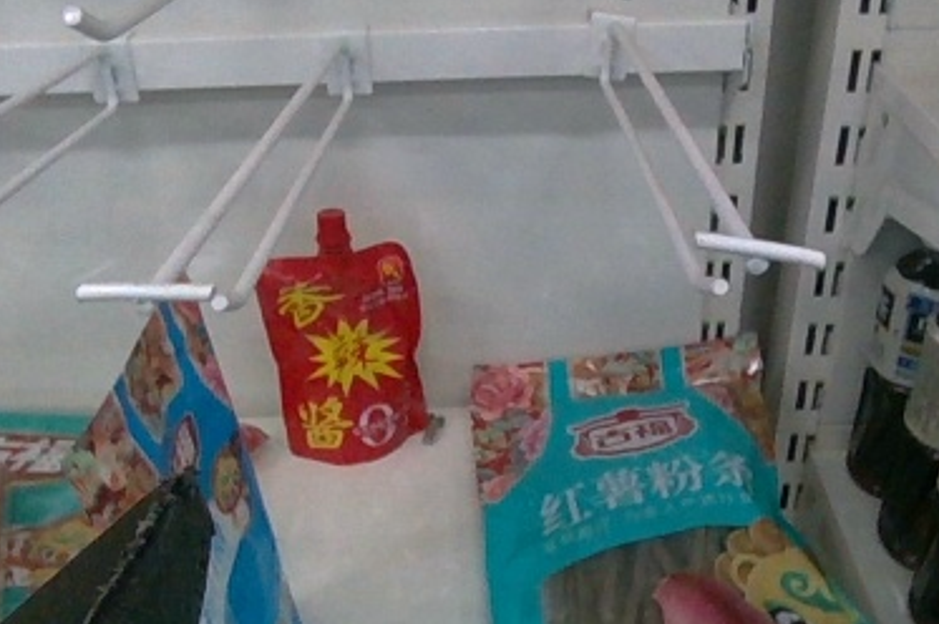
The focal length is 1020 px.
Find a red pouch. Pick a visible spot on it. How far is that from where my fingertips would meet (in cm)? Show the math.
Where the fingertips would meet: at (611, 520), depth ≈ 10.0 cm
Red pouch: at (338, 305), depth ≈ 61.8 cm
Ahead = object depth - fingertip depth = 61.8 - 10.0 = 51.8 cm
Right of the fingertips ≈ -12.1 cm
Down from the fingertips ≈ -1.4 cm
Total distance = √(ahead² + right² + down²) = √(51.8² + (-12.1)² + (-1.4)²) = 53.2 cm
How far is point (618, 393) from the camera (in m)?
0.67
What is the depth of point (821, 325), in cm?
70.8
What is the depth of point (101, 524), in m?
0.35
